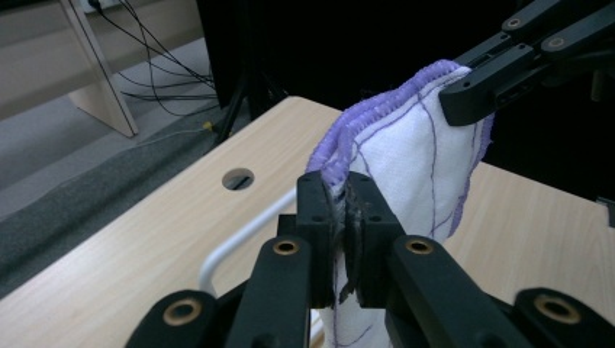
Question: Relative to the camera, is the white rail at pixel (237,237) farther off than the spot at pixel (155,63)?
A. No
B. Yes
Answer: A

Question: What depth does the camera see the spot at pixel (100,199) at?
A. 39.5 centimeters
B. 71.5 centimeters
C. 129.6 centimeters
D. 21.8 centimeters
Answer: C

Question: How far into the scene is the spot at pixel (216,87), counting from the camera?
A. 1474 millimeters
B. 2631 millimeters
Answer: A

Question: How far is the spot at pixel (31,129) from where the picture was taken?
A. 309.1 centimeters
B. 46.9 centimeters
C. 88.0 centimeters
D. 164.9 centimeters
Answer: D

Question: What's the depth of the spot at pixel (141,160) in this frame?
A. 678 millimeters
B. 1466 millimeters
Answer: B

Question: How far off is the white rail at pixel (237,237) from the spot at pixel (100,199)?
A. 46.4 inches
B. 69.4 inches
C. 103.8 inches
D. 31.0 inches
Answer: A

